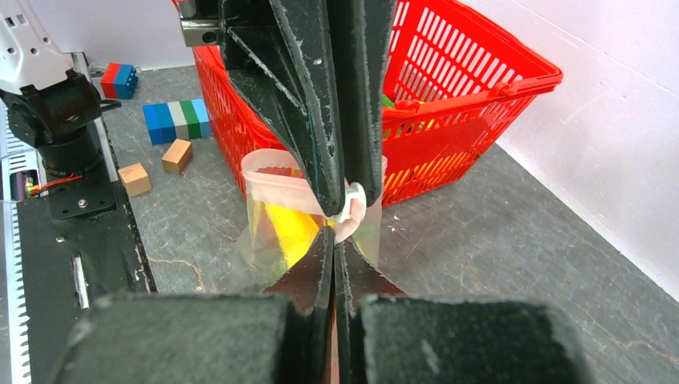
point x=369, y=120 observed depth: 0.12 metres
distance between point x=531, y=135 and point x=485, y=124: 0.32 metres
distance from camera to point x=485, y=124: 0.47 metres
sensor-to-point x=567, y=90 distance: 0.64 metres
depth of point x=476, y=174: 0.67 metres
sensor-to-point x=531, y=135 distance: 0.72 metres
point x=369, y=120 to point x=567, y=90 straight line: 0.69 metres
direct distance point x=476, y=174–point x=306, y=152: 0.61 metres
